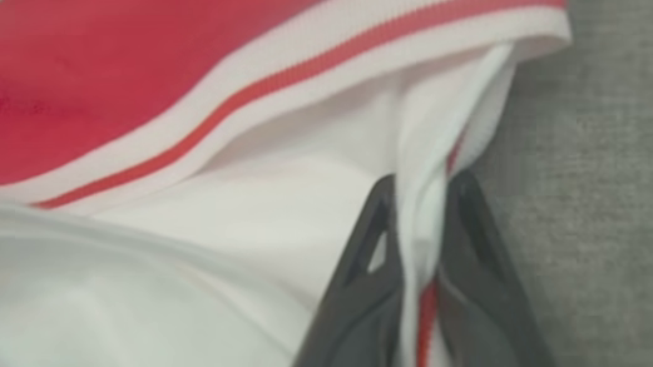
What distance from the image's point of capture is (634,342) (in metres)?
0.081

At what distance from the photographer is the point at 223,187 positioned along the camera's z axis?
0.112m

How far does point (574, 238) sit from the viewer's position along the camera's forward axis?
0.089 meters

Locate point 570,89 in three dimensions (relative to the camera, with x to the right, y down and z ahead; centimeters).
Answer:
(4.1, -1.5, 9.8)

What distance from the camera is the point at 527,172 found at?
0.315 ft

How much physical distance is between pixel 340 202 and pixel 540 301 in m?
0.034

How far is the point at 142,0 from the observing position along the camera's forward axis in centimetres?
14.0

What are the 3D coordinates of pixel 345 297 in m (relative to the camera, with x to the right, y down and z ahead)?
(0.002, 0.013, 0.077)

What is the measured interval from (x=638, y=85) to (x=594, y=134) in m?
0.011

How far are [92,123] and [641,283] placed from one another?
4.25 inches

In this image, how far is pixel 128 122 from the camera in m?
0.129

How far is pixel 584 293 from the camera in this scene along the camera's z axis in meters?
0.086

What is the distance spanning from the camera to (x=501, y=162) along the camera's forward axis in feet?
0.323

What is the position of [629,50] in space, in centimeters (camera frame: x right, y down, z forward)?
(5.0, -2.2, 9.6)

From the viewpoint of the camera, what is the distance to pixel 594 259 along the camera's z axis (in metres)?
0.087
